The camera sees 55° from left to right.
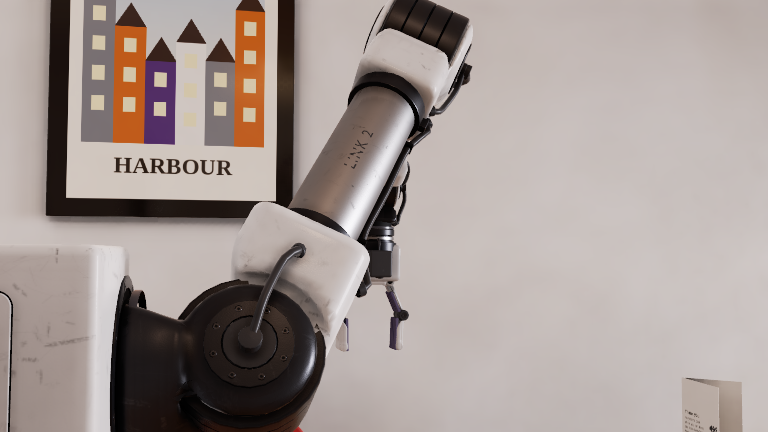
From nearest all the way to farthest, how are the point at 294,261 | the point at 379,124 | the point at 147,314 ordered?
the point at 147,314 < the point at 294,261 < the point at 379,124

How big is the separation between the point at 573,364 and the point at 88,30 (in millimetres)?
1103

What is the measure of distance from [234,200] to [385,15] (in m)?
0.693

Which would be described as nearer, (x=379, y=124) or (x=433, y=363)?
(x=379, y=124)

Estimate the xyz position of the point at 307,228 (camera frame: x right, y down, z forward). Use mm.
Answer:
(-55, 9, 528)

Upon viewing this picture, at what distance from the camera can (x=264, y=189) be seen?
1.328 meters

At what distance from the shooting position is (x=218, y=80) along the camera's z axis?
1.319 meters

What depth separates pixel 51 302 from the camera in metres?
0.389

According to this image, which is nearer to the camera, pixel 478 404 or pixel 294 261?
pixel 294 261

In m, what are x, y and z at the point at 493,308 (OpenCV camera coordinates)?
(0.214, 0.181, 1.434)

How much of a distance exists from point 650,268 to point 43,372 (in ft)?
4.402

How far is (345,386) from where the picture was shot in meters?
1.363

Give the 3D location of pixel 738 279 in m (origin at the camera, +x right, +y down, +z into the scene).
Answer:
(0.753, 0.135, 1.557)

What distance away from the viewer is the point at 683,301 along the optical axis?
1.526 metres

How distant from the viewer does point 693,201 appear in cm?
154.2

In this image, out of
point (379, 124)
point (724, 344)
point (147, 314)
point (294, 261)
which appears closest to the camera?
point (147, 314)

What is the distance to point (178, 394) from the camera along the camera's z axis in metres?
0.457

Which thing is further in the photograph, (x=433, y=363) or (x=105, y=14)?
(x=433, y=363)

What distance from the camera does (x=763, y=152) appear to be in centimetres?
158.5

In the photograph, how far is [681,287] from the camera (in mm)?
1526

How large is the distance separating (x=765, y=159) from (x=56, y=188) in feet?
4.678

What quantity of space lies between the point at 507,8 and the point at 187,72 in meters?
0.640

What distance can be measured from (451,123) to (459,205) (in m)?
0.161
